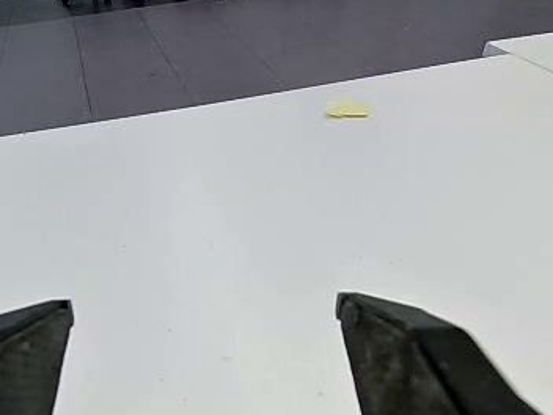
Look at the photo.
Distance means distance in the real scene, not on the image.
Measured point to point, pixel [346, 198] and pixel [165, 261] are twelve centimetres apart.
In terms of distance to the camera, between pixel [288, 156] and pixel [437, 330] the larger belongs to pixel [288, 156].
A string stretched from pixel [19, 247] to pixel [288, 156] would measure twenty centimetres.
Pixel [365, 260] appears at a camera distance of twenty-seven centimetres.
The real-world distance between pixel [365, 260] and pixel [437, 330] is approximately twenty centimetres.
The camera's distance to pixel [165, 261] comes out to twenty-seven centimetres.
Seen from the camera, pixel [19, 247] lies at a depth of twenty-eight centimetres.
